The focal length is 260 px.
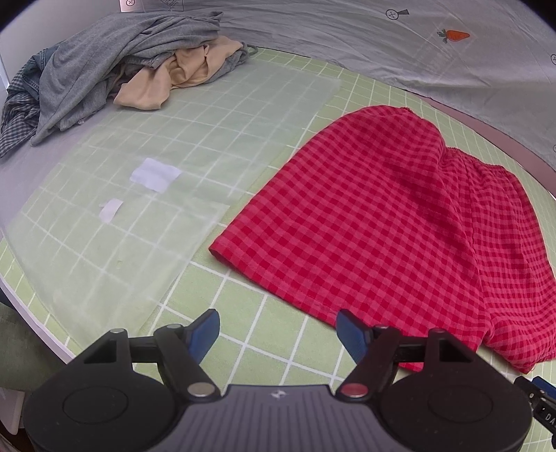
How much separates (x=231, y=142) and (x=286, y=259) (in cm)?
17.3

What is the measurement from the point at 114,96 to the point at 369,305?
0.530 metres

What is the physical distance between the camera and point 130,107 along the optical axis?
333 millimetres

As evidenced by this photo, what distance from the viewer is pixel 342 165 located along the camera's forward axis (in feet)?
0.972

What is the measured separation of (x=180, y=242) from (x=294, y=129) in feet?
0.712

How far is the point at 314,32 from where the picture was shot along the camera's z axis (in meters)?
0.436

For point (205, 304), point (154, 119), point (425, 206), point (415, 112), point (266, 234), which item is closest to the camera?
point (205, 304)

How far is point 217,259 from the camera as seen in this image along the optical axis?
0.746 feet

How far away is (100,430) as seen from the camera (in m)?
0.037

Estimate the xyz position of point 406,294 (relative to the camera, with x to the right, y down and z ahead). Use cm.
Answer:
(12.4, 3.9, 22.8)

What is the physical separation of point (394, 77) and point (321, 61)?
0.173m

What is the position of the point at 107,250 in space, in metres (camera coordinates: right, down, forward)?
(-0.169, -0.003, 0.218)

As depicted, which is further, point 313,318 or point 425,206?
point 425,206

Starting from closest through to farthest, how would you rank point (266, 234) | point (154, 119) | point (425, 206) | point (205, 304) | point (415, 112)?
point (205, 304), point (266, 234), point (425, 206), point (154, 119), point (415, 112)

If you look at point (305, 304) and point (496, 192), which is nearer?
point (305, 304)

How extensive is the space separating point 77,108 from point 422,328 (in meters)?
0.598

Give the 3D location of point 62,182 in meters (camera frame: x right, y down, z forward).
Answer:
(-0.294, -0.098, 0.253)

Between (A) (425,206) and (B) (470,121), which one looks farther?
(B) (470,121)

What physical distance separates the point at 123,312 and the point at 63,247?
0.117m

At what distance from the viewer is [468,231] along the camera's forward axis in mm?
271

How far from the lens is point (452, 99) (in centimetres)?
42.3

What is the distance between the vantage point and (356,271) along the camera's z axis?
0.768ft

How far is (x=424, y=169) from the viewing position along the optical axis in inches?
10.70
